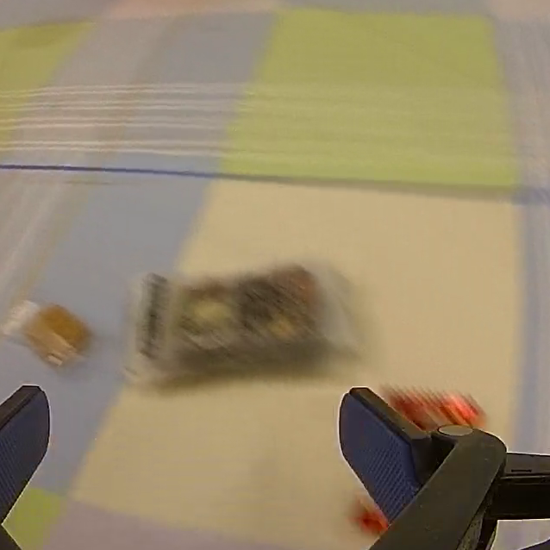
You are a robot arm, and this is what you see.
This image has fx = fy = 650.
- How wide does the small brown candy at 53,330 measure?
- 2.3 cm
- How distant is the small brown candy at 53,330 from the red wrapped candy at 433,408?
- 15.2 cm
- Depth to the small brown candy at 53,330, please.
- 26.3 cm
